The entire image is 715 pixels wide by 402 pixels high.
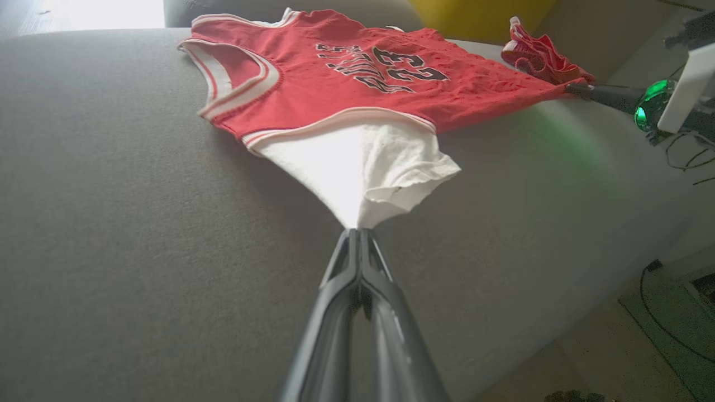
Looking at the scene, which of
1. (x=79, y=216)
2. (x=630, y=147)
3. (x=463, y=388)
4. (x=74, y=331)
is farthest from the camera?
(x=630, y=147)

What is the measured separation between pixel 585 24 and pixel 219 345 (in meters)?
1.01

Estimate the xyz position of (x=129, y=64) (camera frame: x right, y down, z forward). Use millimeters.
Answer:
(-235, -152, 268)

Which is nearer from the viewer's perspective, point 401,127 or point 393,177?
point 393,177

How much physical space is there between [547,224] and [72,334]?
40.8 centimetres

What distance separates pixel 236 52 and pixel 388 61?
183mm

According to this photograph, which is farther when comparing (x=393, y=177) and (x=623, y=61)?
(x=623, y=61)

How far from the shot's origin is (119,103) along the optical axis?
23.5 cm

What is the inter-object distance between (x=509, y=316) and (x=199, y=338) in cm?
24.7

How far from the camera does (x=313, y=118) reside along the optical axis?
0.23 metres

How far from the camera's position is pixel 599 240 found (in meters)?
0.33

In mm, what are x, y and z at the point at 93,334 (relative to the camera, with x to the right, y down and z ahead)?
(-150, 69, 146)

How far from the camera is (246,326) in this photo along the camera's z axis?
0.560 ft

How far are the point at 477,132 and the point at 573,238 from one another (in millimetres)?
167

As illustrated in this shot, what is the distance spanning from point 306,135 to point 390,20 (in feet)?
1.97

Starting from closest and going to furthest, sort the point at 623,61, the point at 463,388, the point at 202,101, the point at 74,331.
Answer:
the point at 74,331 → the point at 463,388 → the point at 202,101 → the point at 623,61

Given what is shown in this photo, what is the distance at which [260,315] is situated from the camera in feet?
0.58

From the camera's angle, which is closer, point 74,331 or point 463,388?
point 74,331

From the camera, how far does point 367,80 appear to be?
0.29 metres

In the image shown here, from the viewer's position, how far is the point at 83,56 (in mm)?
262

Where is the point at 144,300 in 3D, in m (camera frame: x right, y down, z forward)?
(-0.129, 0.053, 0.161)

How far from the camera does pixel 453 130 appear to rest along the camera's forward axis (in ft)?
1.08

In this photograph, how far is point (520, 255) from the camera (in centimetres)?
27.1
